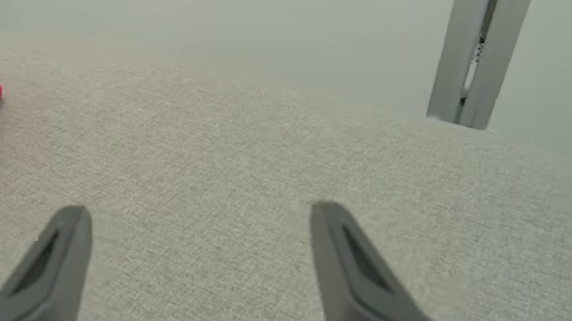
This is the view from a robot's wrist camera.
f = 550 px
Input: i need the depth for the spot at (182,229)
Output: 29.6 cm
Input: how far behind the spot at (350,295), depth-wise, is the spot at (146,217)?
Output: 21.5 cm
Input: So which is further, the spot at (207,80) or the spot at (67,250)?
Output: the spot at (207,80)
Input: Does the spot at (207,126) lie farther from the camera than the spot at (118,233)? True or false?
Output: true
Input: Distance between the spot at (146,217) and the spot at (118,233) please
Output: 2.0 cm
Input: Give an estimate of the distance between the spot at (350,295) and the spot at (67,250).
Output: 4.9 cm
